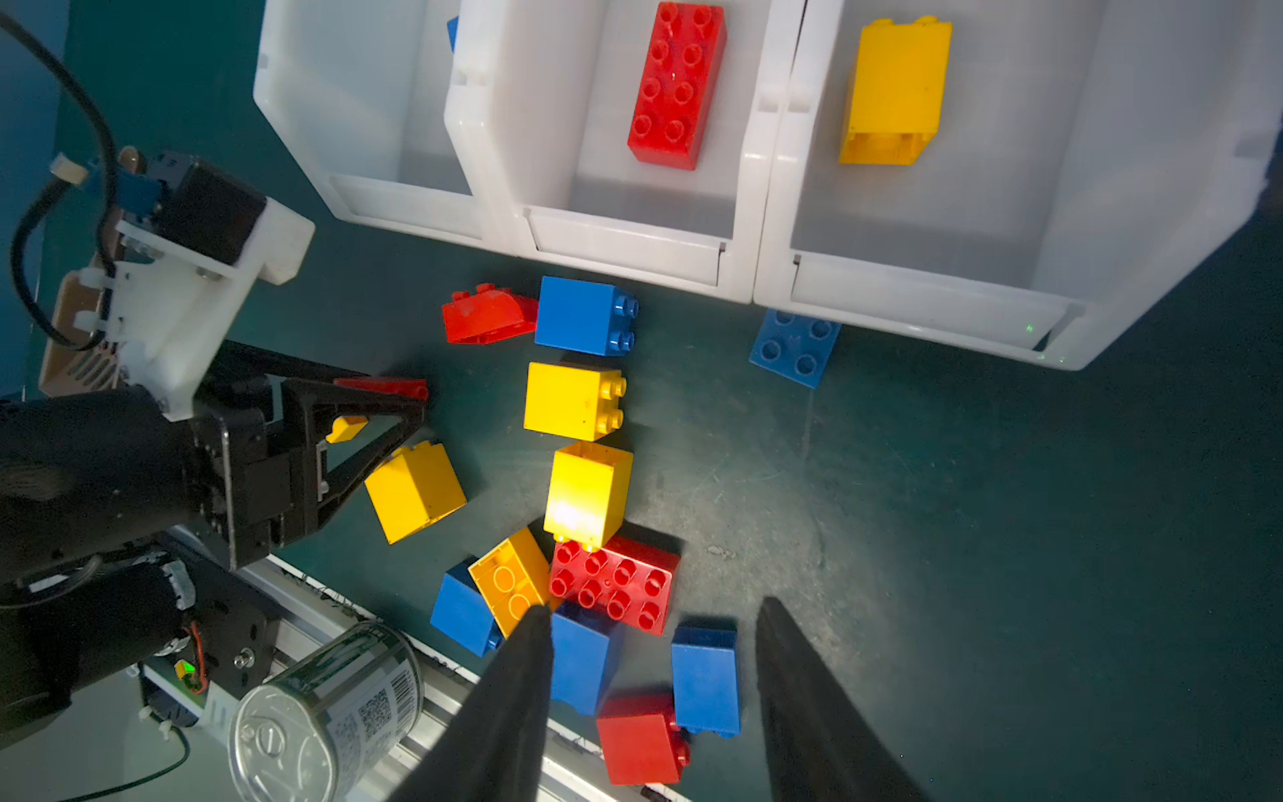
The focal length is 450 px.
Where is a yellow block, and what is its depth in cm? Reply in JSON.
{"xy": [897, 91], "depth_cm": 17.6}
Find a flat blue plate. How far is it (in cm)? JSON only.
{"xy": [796, 349], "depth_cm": 20.3}
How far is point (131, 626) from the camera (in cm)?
30.0
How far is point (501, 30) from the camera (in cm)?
17.5
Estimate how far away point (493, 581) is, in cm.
24.4
